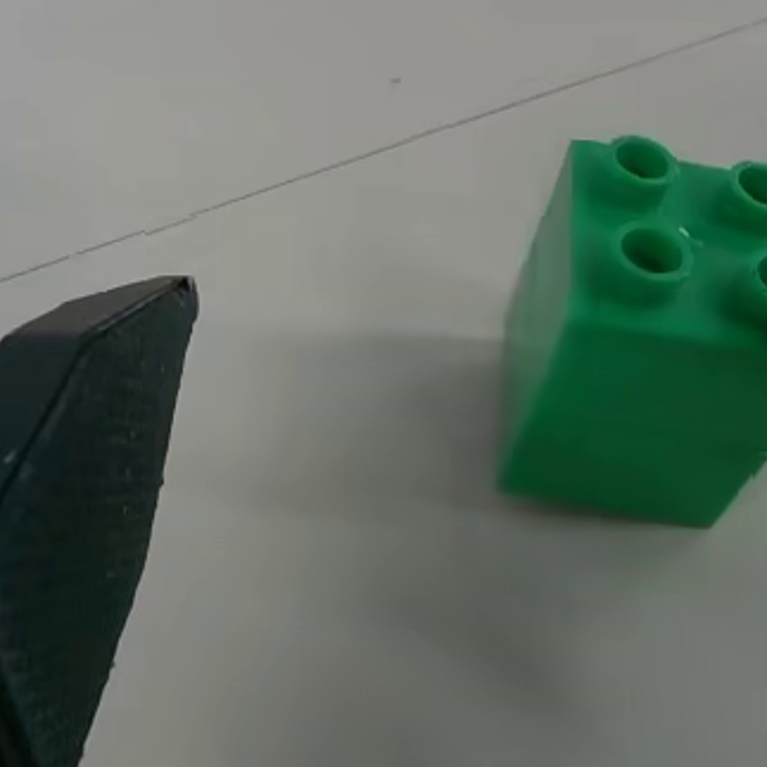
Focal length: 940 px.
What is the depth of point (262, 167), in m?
0.184
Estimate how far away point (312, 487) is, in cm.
12.4
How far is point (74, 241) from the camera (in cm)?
16.8
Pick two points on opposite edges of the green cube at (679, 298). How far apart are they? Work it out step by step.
Actual size ~ 4.6 cm
Endpoints: (636, 517), (706, 167)
Apparent size = sqrt((706 - 636)**2 + (517 - 167)**2) = 357 px
